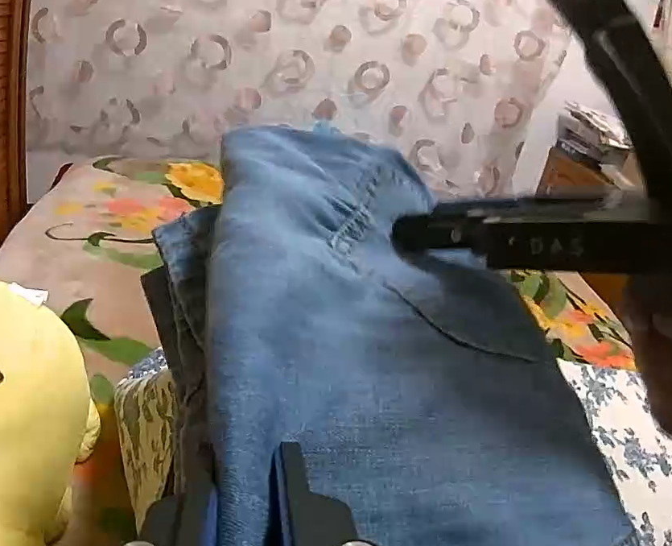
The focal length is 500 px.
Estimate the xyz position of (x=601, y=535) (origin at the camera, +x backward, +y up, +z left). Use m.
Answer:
(-0.128, -0.078, -0.090)

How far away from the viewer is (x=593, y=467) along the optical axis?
14.8 cm

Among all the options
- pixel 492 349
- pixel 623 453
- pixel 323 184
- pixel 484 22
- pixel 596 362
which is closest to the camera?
pixel 492 349

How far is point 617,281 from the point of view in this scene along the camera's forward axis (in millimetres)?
1715

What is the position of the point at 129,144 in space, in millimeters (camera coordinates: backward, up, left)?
(-1743, 509, 761)

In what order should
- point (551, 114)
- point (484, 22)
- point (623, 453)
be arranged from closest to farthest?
point (623, 453)
point (484, 22)
point (551, 114)

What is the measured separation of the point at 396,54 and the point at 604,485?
1906 mm

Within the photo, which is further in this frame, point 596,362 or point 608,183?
point 608,183

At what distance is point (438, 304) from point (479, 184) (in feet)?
6.749

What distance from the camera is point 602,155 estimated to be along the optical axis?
6.108ft

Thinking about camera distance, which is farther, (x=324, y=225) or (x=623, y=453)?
(x=623, y=453)

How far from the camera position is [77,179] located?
972 mm

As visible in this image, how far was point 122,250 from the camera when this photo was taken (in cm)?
75.3

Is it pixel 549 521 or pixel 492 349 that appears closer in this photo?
pixel 549 521

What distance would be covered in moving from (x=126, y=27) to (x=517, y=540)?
1881mm

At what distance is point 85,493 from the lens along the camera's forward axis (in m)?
0.339

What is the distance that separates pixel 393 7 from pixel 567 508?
192.8cm

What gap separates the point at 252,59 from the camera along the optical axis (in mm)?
1705

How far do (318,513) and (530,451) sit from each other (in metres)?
0.089

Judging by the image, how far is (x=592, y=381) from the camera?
352 mm

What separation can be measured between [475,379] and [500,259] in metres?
0.051

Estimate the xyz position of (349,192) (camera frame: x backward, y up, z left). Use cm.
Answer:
(-21.7, 3.5, -0.6)

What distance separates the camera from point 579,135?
1984 mm
